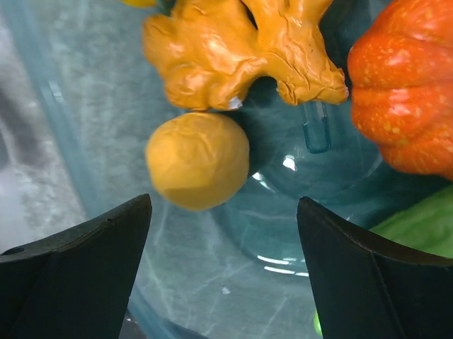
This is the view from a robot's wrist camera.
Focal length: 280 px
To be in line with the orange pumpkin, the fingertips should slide 6cm to the right.
